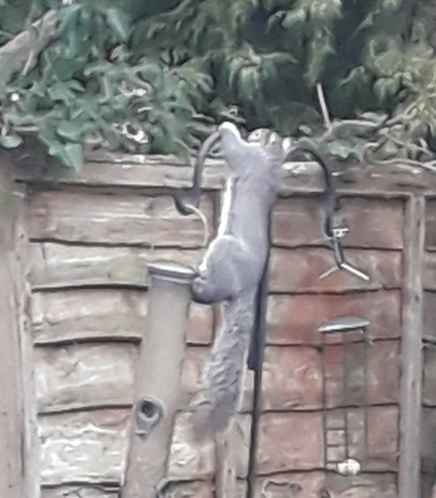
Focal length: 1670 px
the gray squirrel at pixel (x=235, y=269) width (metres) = 0.09
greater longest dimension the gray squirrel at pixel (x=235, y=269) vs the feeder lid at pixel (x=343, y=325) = gray squirrel
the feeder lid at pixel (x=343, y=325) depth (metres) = 2.63
